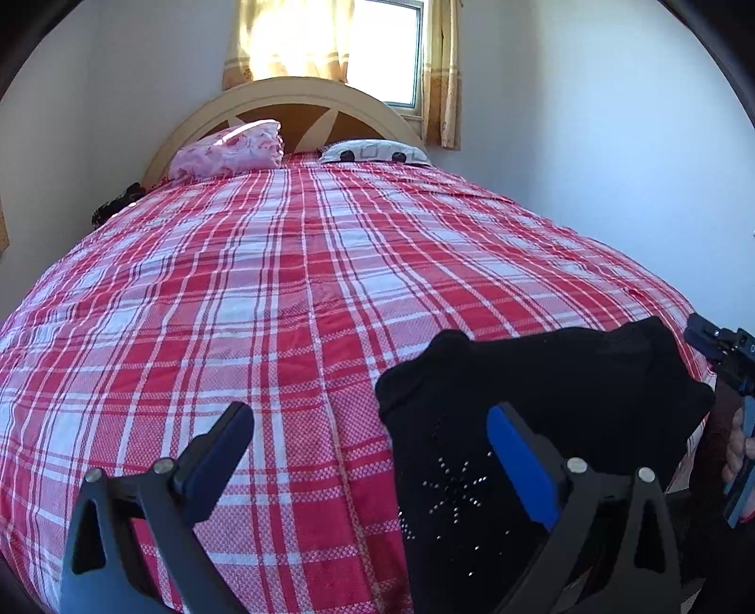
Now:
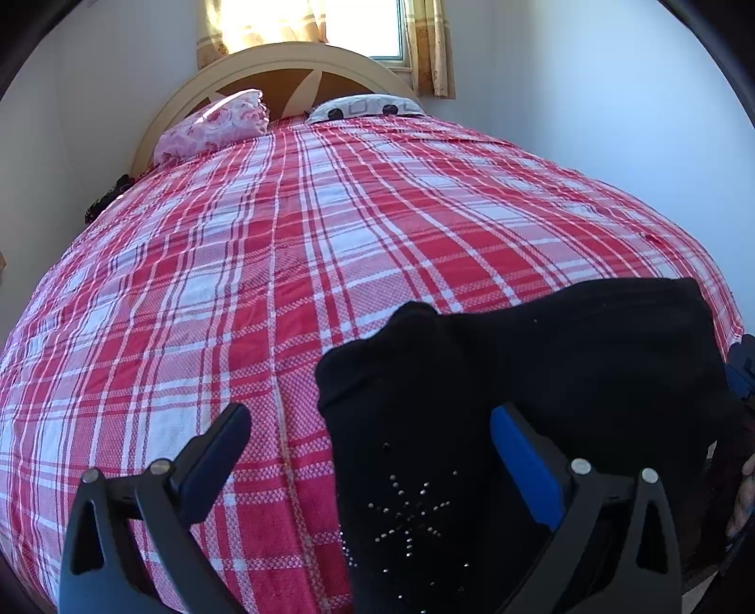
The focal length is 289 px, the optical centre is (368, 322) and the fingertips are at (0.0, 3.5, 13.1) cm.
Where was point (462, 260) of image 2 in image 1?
[479, 309]
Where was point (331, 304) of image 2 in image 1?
[373, 337]
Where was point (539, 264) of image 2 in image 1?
[538, 314]
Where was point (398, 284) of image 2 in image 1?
[429, 325]
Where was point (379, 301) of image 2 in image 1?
[415, 337]
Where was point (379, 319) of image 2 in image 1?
[416, 351]
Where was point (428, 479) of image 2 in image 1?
[468, 458]
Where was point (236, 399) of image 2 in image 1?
[287, 411]
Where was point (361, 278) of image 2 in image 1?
[397, 317]
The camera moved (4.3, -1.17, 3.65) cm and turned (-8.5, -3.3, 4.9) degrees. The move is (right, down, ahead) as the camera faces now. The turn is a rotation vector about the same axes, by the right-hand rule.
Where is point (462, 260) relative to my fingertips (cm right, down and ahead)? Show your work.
Match in image 1: (479, 309)
Lens distortion: small
Without the rotation = (479, 309) rotated by (8.5, 3.3, -4.9) degrees = (498, 254)
Shift in x = 498 − 462 = 36 px
Pixels from centre = 498 − 368 = 130 px
Depth = (focal length × move right − pixels from centre × move ahead) ÷ shift = (289 × 4.3 − 130 × 3.65) ÷ 36 = (1242.7 − 474.5) ÷ 36 = 768.2 ÷ 36 = 21.3 cm
Right of the camera ≈ 7.3 cm
Down from the camera ≈ -4.8 cm
From the fingertips = (right, down, depth) − fingertips = (7.3, -4.8, 21.3) − (0.0, 3.5, 13.1) = (7.3, -8.3, 8.2) cm
Between the fingers? no
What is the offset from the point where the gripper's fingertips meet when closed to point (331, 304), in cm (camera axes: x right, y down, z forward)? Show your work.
Match in image 1: (373, 337)
Lens distortion: small
Without the rotation = (373, 337) rotated by (8.5, 3.3, -4.9) degrees = (389, 293)
Shift in x = 389 − 331 = 58 px
Pixels from centre = 389 − 368 = 21 px
Depth = (focal length × move right − pixels from centre × move ahead) ÷ shift = (289 × 4.3 − 21 × 3.65) ÷ 58 = (1242.7 − 76.65) ÷ 58 = 1166.05 ÷ 58 = 20.1 cm
Right of the camera = (x − centre x) × depth ÷ focal length = (331 − 368) × 20.1 ÷ 289 = -2.6 cm
Down from the camera = (y − centre y) × depth ÷ focal length = (304 − 322) × 20.1 ÷ 289 = -1.3 cm
From the fingertips = (right, down, depth) − fingertips = (-2.6, -1.3, 20.1) − (0.0, 3.5, 13.1) = (-2.6, -4.8, 7.0) cm
Between the fingers? no
